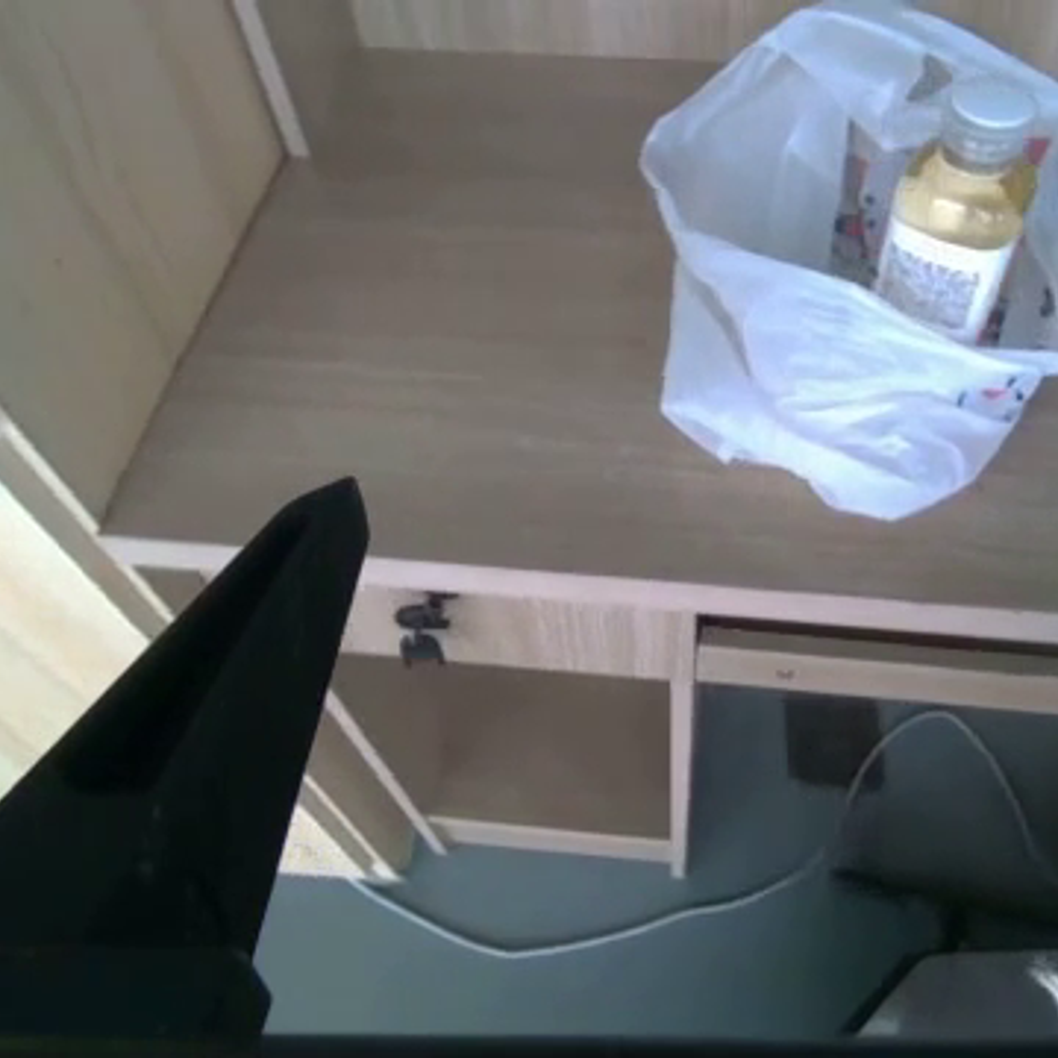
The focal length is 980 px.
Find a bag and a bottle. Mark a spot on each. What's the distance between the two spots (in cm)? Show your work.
Bag: pixel (818, 386), depth ≈ 46.1 cm
Bottle: pixel (971, 180), depth ≈ 42.7 cm
Difference across the image ≈ 10.5 cm
Depth difference = 46.1 - 42.7 = 3.4 cm
Distance = √(difference across the image² + depth difference²) = √(10.5² + 3.4²) = 11.0 cm
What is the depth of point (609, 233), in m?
0.629
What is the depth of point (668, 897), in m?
1.057
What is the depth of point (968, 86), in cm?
41.9
